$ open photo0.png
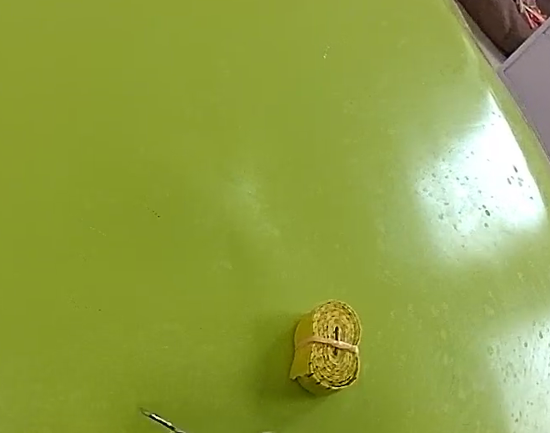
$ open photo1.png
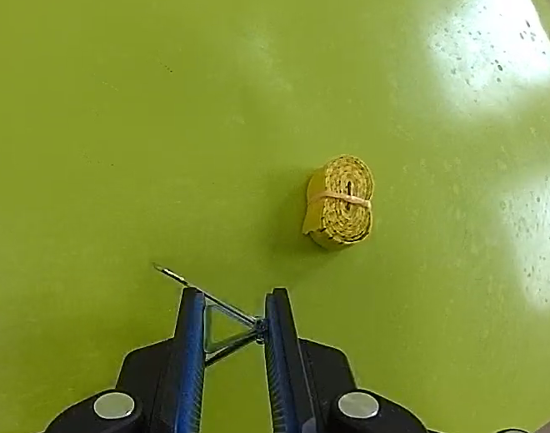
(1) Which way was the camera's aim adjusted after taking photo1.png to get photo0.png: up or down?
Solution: Up
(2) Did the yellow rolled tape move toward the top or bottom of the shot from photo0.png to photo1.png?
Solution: Top
